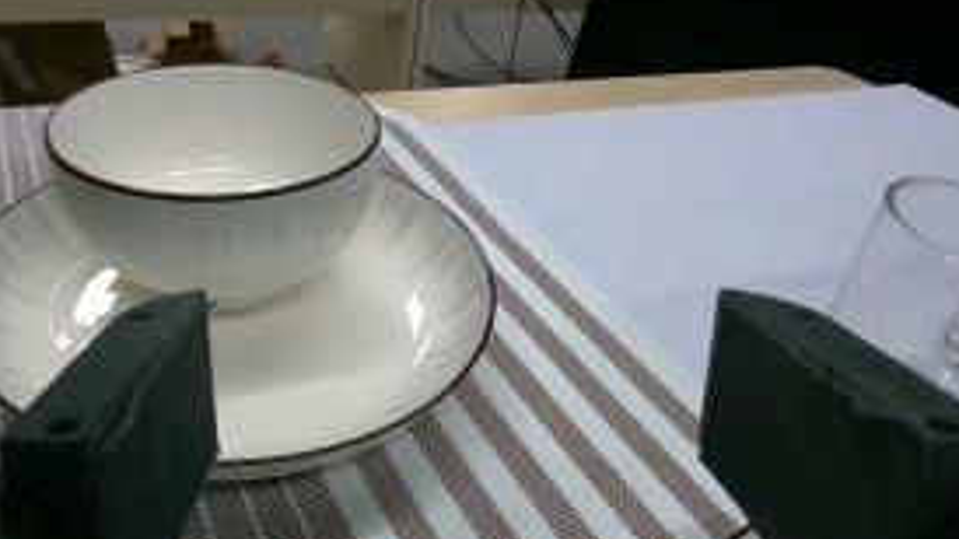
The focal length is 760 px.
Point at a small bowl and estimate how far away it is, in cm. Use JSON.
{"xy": [211, 155], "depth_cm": 31.1}
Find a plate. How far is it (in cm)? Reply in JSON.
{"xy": [341, 358], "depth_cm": 27.2}
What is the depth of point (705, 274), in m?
0.35
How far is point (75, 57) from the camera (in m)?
1.78
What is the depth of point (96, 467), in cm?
6.5
